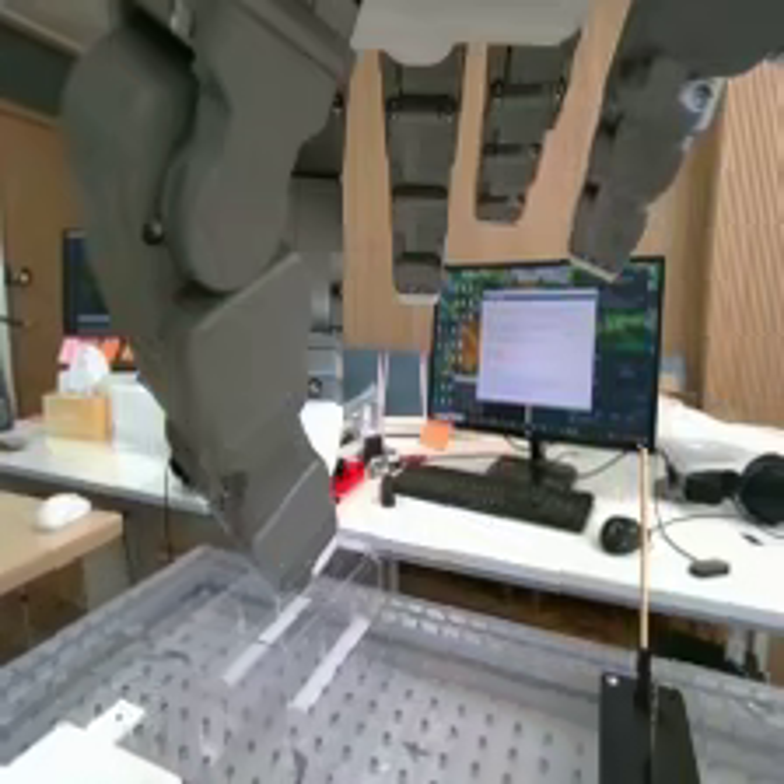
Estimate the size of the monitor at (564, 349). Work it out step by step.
True size ~ 52.3 cm
Edges: (434, 343), (658, 354)
Apparent size = sqrt((658 - 434)**2 + (354 - 343)**2) = 224 px
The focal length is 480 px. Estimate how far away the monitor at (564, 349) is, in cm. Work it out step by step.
Depth = focal length * true size / apparent size = 480 * 52.3 / 224 = 112.1 cm
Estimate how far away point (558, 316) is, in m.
1.121
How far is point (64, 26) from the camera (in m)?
3.697
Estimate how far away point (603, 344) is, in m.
1.070
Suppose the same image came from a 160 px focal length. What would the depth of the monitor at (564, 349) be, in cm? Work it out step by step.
Depth = focal length * true size / apparent size = 160 * 52.3 / 224 = 37.4 cm
